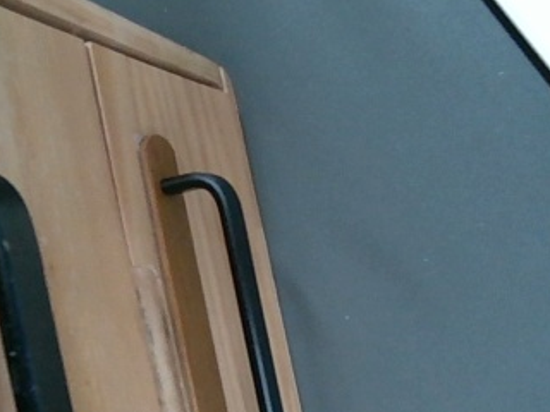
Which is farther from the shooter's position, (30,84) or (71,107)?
(71,107)

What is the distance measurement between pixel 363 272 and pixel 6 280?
0.285 m

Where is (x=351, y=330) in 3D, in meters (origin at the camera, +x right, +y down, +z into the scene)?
(0.047, 0.077, 0.408)

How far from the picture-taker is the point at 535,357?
14.76 inches

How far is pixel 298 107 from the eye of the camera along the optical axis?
413 mm

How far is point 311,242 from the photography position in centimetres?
41.4

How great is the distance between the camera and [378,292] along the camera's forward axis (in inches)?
15.84

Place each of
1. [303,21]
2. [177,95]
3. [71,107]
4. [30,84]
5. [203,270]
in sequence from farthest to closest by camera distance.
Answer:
[303,21] → [177,95] → [203,270] → [71,107] → [30,84]

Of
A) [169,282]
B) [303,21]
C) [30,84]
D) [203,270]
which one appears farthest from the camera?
[303,21]

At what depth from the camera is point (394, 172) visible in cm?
39.7

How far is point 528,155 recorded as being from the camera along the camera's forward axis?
1.222 feet

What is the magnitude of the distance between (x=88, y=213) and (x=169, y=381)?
8.0 cm

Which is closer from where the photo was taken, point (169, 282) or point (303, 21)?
point (169, 282)

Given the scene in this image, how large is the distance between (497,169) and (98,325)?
0.245 meters

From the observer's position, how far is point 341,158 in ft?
1.332

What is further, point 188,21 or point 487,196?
point 188,21

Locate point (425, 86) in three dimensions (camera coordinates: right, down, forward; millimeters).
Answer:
(85, -68, 389)

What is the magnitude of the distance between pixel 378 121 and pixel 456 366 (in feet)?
0.496

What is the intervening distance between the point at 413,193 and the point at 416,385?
4.54 inches

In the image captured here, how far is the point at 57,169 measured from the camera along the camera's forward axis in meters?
0.230

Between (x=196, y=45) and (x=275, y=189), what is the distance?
10.7 centimetres

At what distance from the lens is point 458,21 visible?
0.382 meters

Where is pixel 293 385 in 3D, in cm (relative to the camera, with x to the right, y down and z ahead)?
(1.1, 11.4, 41.6)
